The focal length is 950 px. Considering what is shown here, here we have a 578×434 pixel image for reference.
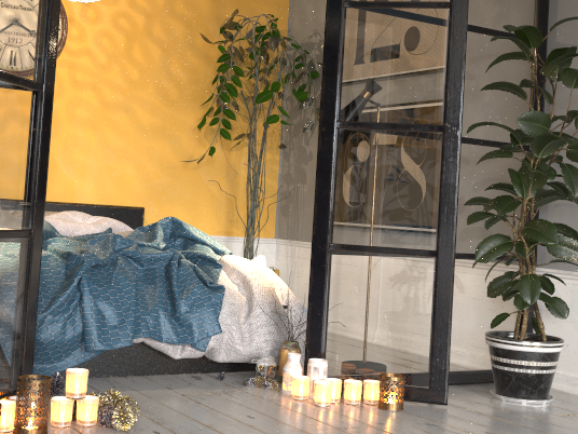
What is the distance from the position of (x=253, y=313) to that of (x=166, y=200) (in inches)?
94.4

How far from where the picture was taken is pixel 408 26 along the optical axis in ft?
14.0

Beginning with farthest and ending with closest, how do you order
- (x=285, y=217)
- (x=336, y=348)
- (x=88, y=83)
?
(x=285, y=217) → (x=88, y=83) → (x=336, y=348)

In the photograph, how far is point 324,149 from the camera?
14.2 feet

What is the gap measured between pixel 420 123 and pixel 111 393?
69.7 inches

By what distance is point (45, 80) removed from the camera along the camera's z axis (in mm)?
3600

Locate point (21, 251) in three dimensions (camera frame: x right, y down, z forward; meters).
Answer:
(-0.99, 0.12, 3.54)

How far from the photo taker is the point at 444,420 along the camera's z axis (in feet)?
12.9

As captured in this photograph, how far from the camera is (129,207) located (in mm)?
6592

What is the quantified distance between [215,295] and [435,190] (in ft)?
3.77

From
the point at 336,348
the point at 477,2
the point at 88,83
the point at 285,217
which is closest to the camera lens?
the point at 336,348

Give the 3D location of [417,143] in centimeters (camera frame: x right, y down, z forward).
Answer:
(57, -33, 425)

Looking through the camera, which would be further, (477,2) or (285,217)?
(285,217)

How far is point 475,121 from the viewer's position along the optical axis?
190 inches

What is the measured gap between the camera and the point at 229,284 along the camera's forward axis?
4.66 metres

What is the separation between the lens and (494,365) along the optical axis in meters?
4.47

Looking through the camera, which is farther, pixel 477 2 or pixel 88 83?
pixel 88 83

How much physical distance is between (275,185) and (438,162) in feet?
10.4

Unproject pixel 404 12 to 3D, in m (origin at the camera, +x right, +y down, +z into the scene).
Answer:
(0.52, -0.92, 4.27)

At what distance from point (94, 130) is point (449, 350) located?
332 centimetres

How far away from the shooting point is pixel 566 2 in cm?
496

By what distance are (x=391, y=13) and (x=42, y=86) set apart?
1.62m
